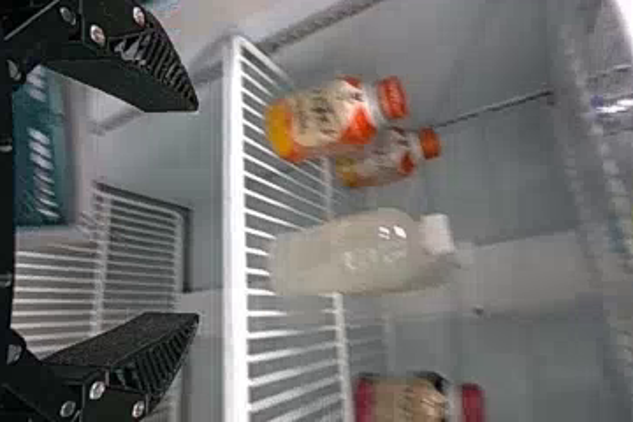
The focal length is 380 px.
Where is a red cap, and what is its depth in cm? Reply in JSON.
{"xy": [392, 95], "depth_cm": 33.8}
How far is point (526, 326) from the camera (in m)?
0.51
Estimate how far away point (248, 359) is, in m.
0.29
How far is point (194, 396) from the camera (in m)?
0.75
